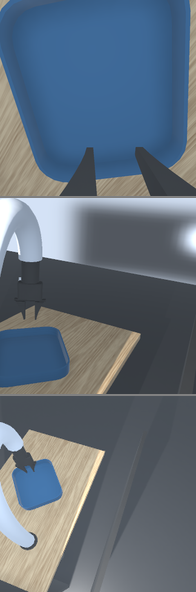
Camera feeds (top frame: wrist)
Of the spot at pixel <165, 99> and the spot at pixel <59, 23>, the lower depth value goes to the spot at pixel <59, 23>.
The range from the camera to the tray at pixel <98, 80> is 9.7 inches.
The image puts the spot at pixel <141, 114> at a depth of 10.6 inches.
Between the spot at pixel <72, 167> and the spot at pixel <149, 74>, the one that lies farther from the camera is the spot at pixel <72, 167>.
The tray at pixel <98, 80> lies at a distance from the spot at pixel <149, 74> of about 3.3 inches.
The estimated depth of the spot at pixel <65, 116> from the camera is 10.4 inches.
